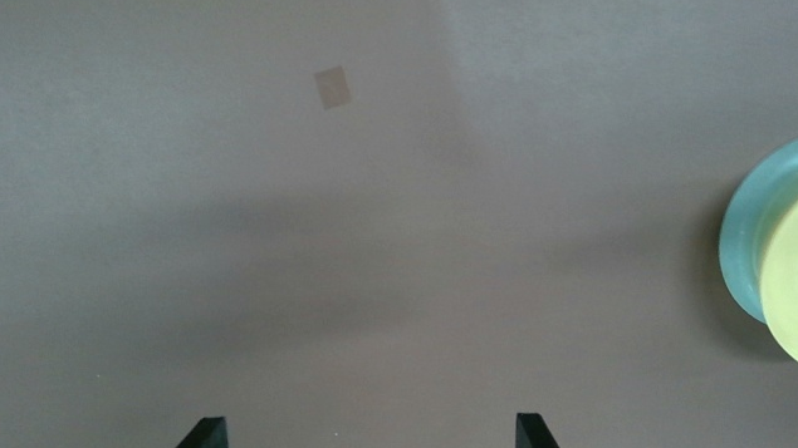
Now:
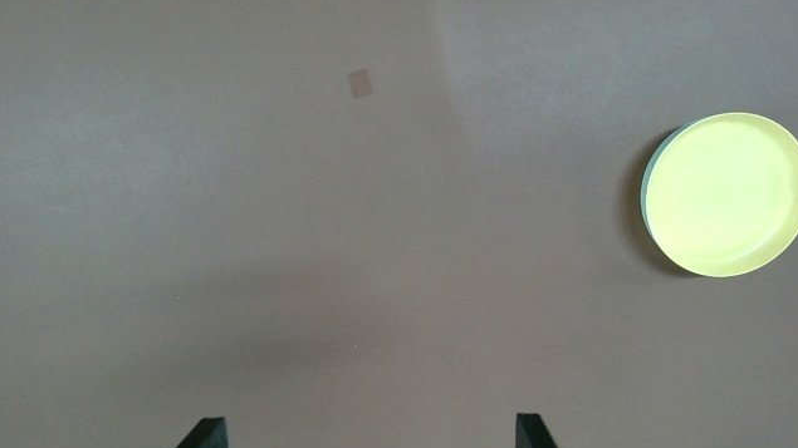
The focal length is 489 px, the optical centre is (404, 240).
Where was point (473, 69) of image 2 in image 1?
[493, 67]
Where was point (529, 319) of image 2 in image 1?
[563, 399]
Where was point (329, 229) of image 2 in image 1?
[296, 288]
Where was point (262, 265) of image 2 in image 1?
[207, 335]
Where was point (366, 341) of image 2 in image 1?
[349, 429]
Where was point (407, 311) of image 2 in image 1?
[403, 392]
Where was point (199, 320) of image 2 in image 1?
[128, 405]
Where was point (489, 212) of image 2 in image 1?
[513, 264]
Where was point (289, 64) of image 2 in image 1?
[231, 62]
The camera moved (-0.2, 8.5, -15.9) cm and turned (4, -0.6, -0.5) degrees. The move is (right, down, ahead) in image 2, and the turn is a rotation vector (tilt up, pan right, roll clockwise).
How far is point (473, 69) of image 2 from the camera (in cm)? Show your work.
In image 1: (493, 67)
Lens distortion: small
Corrected for the turn = (493, 67) rotated by (-4, 0.6, 0.5) degrees = (498, 105)
Disparity in y = 105 - 69 = 36 px
Pixels from centre = 105 - 240 = -135 px
Depth = (focal length * move down - pixels from centre * move ahead) / disparity = (489 * 8.5 - (-135) * (-15.9)) / 36 = (4156.5 - 2146.5) / 36 = 2010 / 36 = 55.8 cm
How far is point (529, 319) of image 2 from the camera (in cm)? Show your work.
In image 1: (563, 399)
Lens distortion: small
Corrected for the turn = (563, 399) rotated by (-4, 0.6, 0.5) degrees = (571, 440)
Disparity in y = 440 - 319 = 121 px
Pixels from centre = 440 - 240 = 200 px
Depth = (focal length * move down - pixels from centre * move ahead) / disparity = (489 * 8.5 - 200 * (-15.9)) / 121 = (4156.5 - (-3180)) / 121 = 7336.5 / 121 = 60.6 cm
